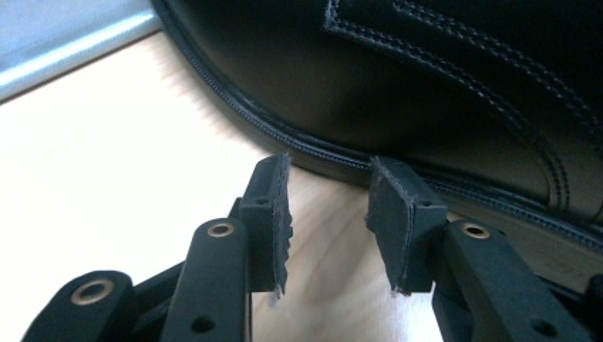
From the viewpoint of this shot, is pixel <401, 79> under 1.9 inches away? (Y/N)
N
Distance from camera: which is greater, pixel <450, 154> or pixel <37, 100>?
Pixel <37, 100> is farther.
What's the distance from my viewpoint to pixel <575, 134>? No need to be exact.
Pixel <575, 134> sits about 3 inches away.
